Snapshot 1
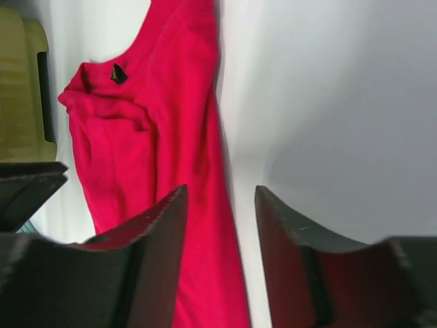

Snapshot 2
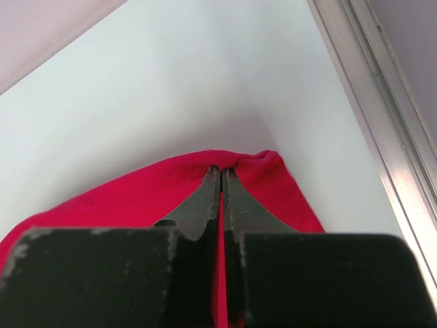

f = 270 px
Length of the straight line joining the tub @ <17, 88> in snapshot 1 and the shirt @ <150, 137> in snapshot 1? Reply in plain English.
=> It comes to 27.0 centimeters.
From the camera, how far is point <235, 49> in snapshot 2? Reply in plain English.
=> It's about 22.1 centimeters away.
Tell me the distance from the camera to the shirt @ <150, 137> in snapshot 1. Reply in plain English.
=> I'd estimate 23.4 centimeters.
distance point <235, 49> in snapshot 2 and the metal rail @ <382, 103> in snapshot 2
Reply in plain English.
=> Roughly 12.0 centimeters.
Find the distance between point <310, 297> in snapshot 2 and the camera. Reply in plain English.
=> Maybe 3.5 centimeters.
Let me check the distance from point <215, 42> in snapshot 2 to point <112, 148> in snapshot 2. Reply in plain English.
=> Around 13.7 centimeters, point to point.
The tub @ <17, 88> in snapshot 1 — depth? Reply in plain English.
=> Around 36.3 centimeters.
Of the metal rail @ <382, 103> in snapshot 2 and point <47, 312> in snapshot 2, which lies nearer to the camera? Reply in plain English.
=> That would be point <47, 312> in snapshot 2.
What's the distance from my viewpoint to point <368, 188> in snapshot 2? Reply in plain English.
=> It's 18.8 centimeters away.
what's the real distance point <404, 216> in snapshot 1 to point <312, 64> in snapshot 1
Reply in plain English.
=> Approximately 9.5 centimeters.
